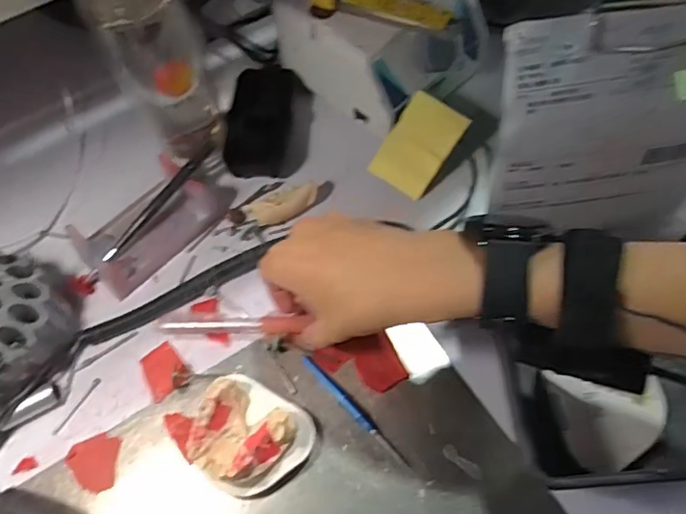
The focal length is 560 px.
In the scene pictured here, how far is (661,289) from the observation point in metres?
0.257

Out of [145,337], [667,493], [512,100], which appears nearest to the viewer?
[512,100]

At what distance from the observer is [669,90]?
11.49 inches

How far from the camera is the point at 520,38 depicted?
0.278m

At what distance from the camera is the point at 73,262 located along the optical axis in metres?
0.456

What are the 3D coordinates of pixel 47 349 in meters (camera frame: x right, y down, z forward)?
(-0.210, 0.066, 0.400)

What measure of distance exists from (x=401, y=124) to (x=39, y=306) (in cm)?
29.9

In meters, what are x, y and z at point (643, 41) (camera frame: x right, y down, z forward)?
(0.149, -0.107, 0.279)

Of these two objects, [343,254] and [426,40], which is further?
[426,40]

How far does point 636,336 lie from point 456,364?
148mm

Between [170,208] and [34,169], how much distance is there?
0.209m

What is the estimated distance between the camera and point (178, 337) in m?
0.410

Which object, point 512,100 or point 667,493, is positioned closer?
point 512,100

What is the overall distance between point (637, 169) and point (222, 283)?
0.947 feet

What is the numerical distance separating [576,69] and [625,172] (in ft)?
0.263

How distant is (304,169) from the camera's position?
47.6 centimetres

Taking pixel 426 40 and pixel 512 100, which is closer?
pixel 512 100

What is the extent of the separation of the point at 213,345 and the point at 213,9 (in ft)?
1.222

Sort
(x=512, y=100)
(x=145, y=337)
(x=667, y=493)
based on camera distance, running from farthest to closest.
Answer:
(x=145, y=337), (x=667, y=493), (x=512, y=100)

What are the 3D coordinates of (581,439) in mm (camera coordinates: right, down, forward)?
(147, 113, 347)

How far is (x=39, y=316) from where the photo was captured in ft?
1.241

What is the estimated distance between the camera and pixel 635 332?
257 mm

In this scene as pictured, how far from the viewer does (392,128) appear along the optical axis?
0.461 meters
